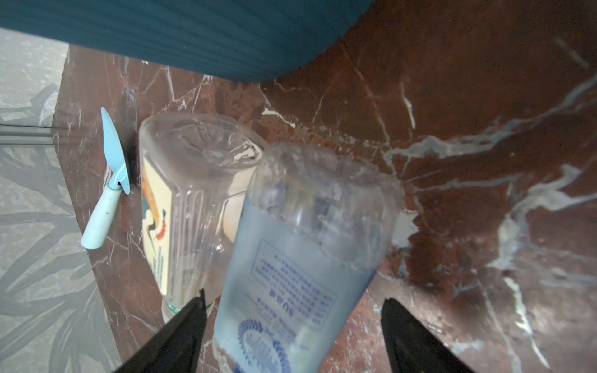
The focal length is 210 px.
what depth is the point at 416,296 at

104 mm.

Can you tell how far the point at 482,190 is from the camera?

It's roughly 85 mm from the lens.

How far off is the point at 482,190 from the point at 197,288?

I'd say 143 mm.

Estimate the distance from the camera to the point at 484,16.

Approximately 78 mm.

From where this photo was taken, how far away is the point at 197,288?

117 mm or so.

